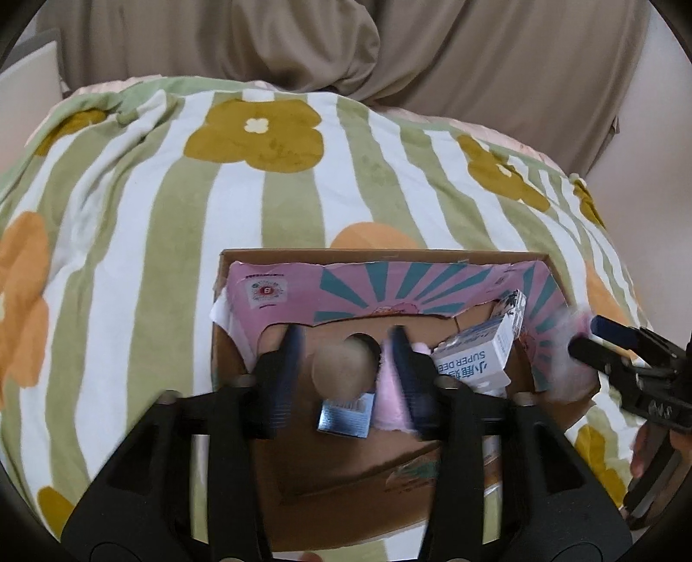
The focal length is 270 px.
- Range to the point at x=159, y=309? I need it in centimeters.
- 21.0 cm
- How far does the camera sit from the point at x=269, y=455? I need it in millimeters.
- 163 mm
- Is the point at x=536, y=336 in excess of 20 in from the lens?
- Nope
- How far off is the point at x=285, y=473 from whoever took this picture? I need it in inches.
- 6.2 in
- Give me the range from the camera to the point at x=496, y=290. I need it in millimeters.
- 264 mm
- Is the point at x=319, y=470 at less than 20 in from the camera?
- Yep
